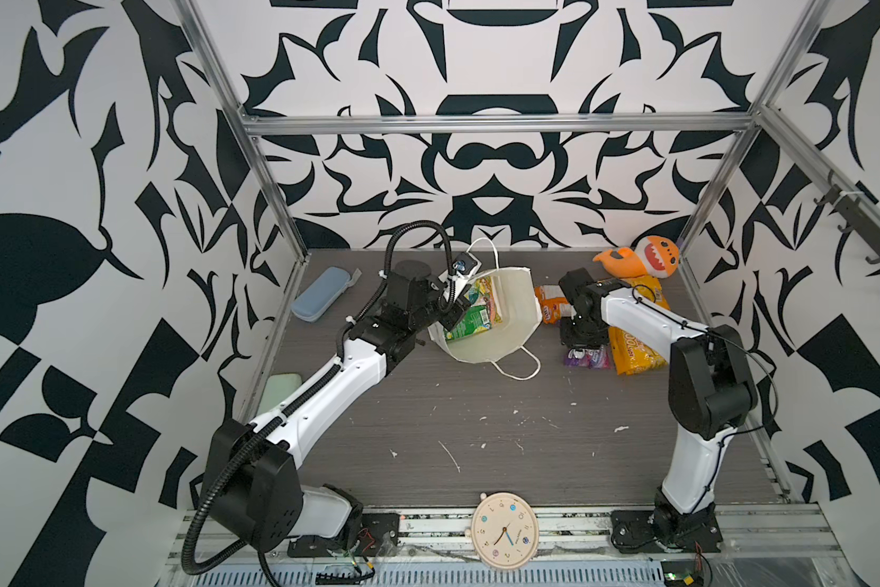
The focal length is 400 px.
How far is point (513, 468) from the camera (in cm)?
83.9
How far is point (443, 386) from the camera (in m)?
0.95
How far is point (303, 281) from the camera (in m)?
1.20
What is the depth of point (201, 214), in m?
0.83
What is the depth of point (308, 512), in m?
0.55
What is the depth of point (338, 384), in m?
0.51
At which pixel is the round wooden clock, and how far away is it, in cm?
(499, 519), 74.9 cm
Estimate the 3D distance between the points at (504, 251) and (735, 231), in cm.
61.9
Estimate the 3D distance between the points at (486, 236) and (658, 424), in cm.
69.0
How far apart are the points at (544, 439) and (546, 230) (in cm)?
62.9
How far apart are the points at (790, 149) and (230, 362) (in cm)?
130.4
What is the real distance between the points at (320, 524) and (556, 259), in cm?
93.8
